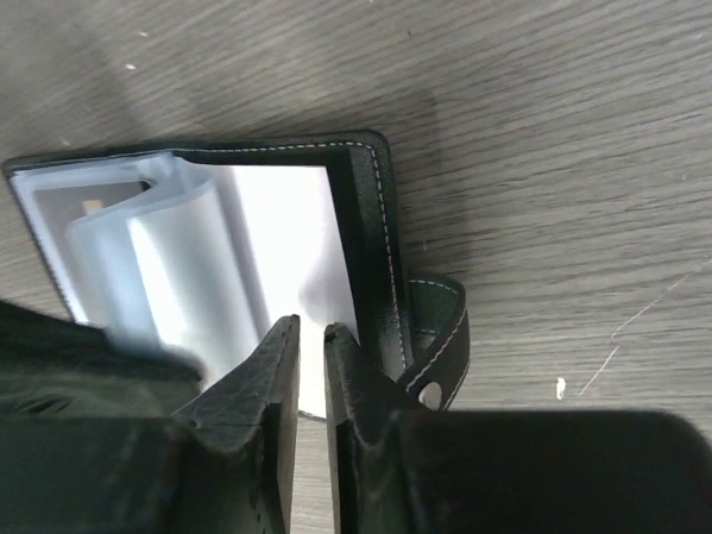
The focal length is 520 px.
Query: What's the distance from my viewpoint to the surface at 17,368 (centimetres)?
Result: Maybe 11.4 centimetres.
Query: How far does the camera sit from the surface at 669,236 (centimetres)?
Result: Around 12.8 centimetres.
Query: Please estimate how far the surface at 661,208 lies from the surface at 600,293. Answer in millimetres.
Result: I'd say 26 millimetres.
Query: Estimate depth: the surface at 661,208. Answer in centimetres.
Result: The camera is 12.6 centimetres from the surface at 661,208.
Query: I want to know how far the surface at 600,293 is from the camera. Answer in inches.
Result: 5.5 inches from the camera.
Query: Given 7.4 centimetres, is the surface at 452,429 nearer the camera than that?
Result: yes
